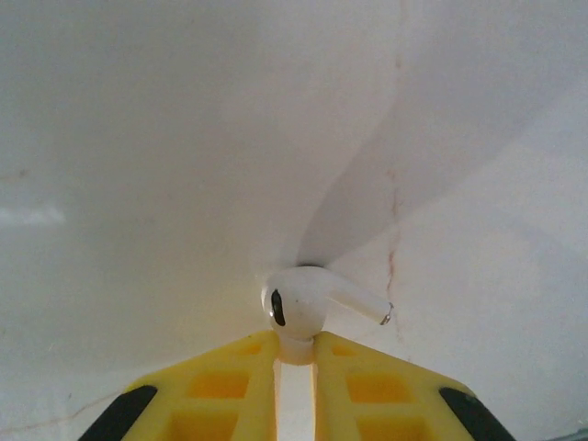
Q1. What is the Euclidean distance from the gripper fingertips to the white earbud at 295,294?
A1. Approximately 19 millimeters.

